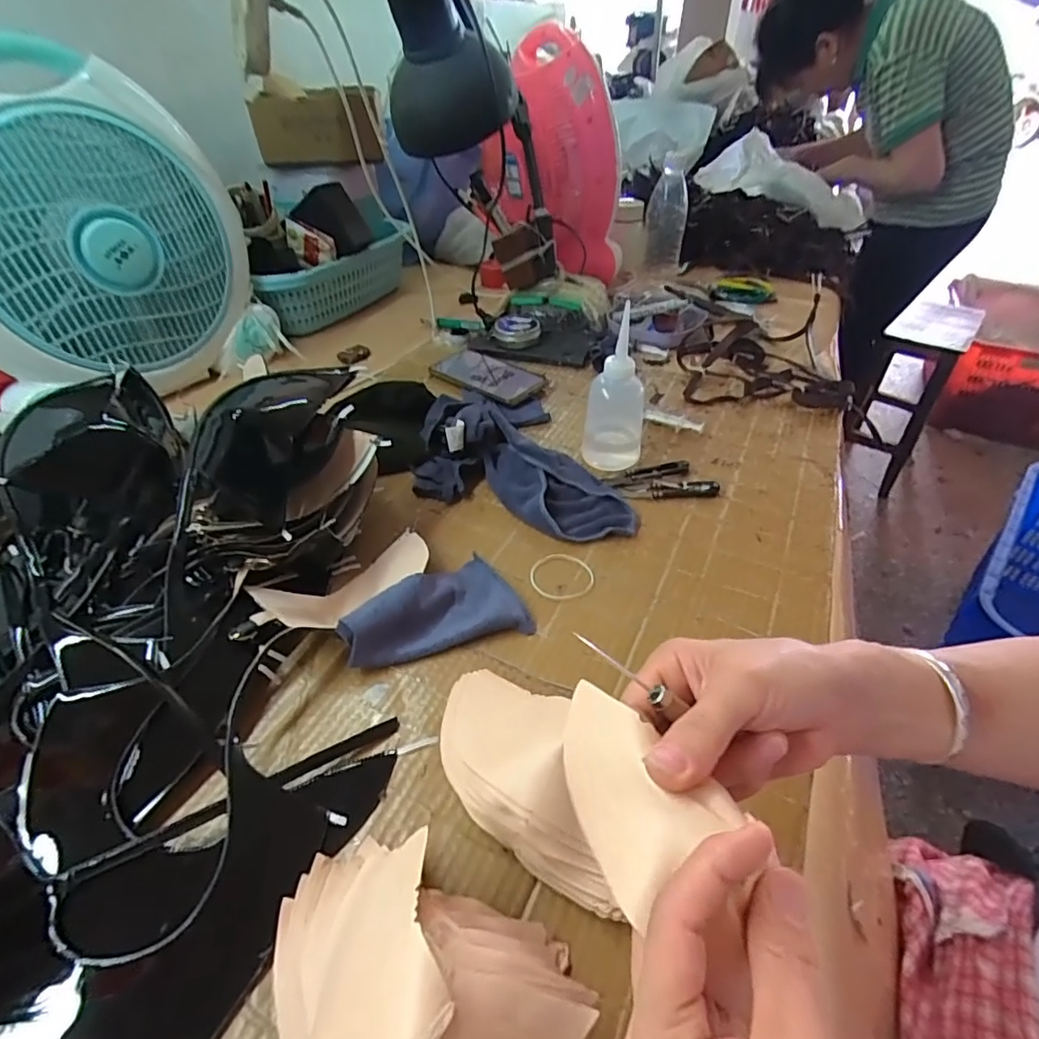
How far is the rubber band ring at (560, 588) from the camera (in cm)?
49.4
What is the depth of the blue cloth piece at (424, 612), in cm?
44.5
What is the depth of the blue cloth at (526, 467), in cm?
59.7
